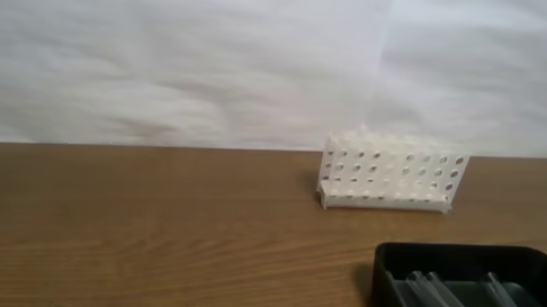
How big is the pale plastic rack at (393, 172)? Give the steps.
Actual span ≈ 19.0 cm
Opposite edges: (320, 170), (463, 174)
Span in the image = √((463 − 320)² + (174 − 170)²) = 143 px
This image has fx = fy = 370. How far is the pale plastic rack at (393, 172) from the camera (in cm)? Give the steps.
Distance from the camera = focal length × actual span ÷ span in the image = 370 × 19.0 ÷ 143 = 49.2 cm
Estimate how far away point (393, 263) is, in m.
0.364
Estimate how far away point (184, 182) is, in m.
0.518
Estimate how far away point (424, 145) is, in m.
0.469
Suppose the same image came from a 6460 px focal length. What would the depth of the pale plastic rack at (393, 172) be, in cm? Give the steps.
Distance from the camera = focal length × actual span ÷ span in the image = 6460 × 19.0 ÷ 143 = 858.3 cm
